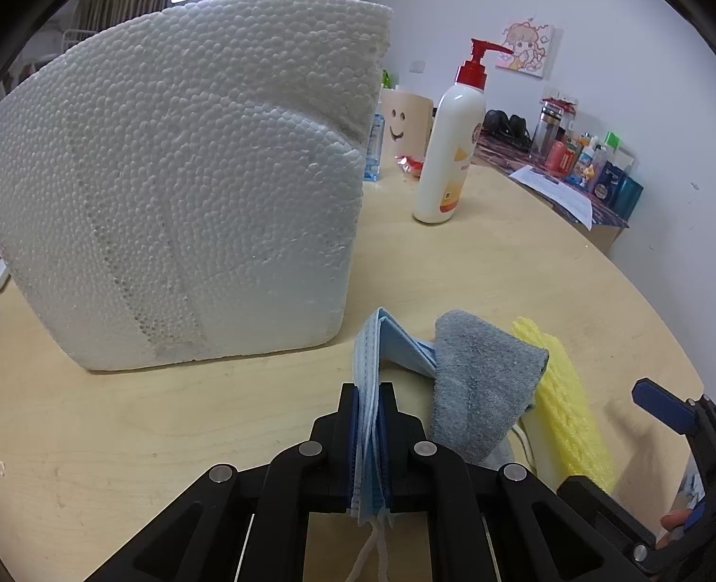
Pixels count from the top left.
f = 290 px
Of the white foam box at pixel <174, 186> and the folded blue face mask at pixel <371, 366>, the one nearer the lens is the white foam box.
Relative to the camera, the grey sock at pixel <482, 380> sits at a depth of 9.9cm.
From the viewpoint of this photo, point <567, 224> is 39.5cm away.
Measured from the camera, point <246, 505> is 5.9cm away.
